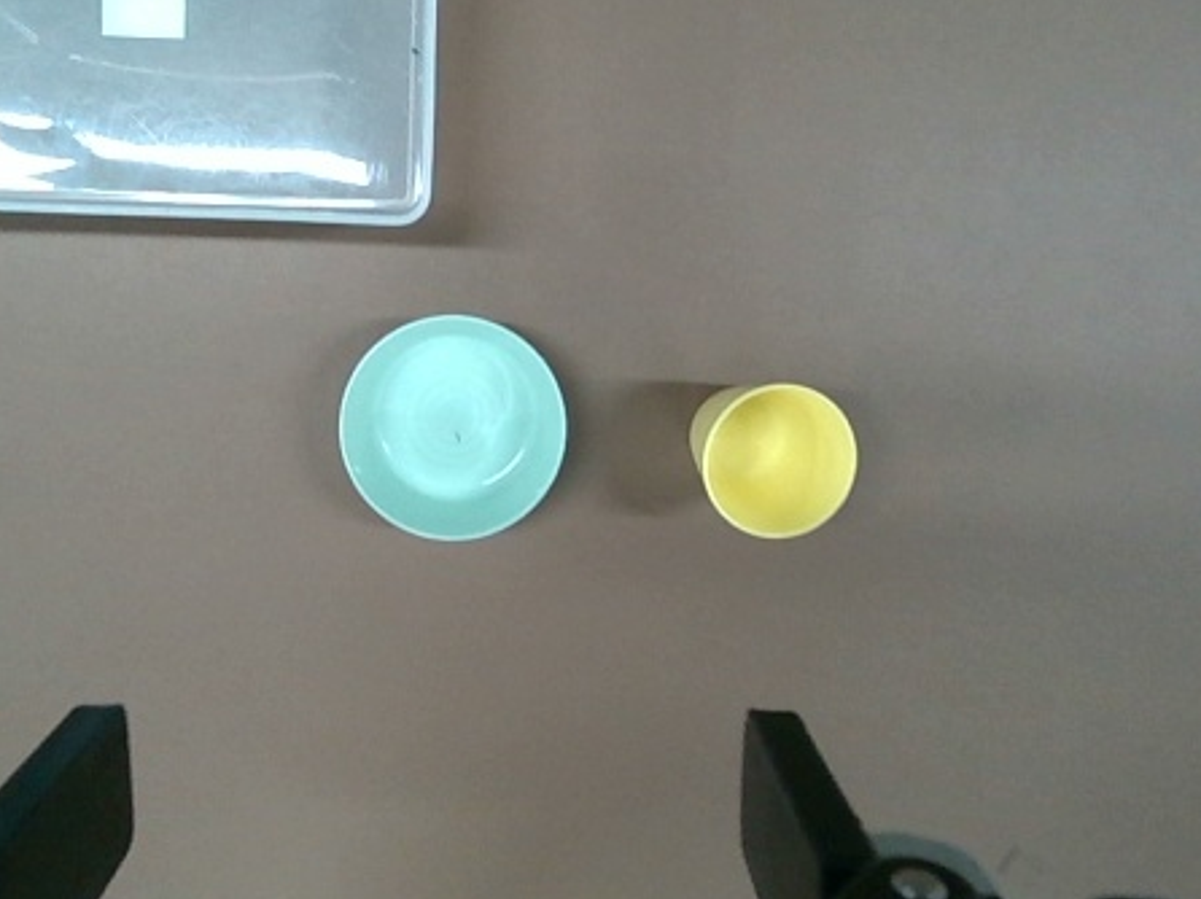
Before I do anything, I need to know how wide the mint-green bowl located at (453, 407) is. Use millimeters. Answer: 124 millimeters
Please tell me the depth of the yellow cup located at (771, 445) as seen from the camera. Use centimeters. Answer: 58.2 centimeters
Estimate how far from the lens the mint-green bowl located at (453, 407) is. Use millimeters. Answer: 587 millimeters
